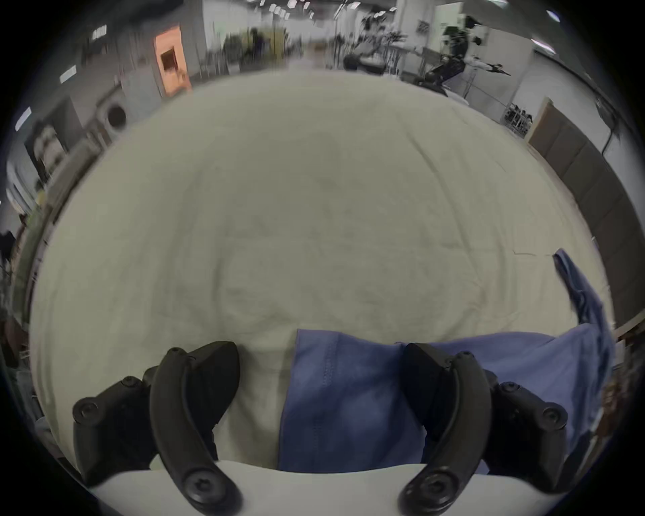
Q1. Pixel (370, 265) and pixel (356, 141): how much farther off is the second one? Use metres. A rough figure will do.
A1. 0.03 metres, approximately.

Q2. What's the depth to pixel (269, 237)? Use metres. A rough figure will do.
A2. I'd say 0.14 metres.

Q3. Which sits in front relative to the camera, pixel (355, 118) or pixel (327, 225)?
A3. That's pixel (327, 225).

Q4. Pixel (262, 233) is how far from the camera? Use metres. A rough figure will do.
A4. 0.14 metres.

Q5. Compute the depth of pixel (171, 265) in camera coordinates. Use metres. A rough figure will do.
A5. That's 0.12 metres.

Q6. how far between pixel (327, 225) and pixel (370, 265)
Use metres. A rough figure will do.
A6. I get 0.04 metres.

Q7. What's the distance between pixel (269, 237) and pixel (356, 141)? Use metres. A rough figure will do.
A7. The distance is about 0.13 metres.

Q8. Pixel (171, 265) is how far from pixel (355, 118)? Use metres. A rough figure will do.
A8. Estimated: 0.24 metres.

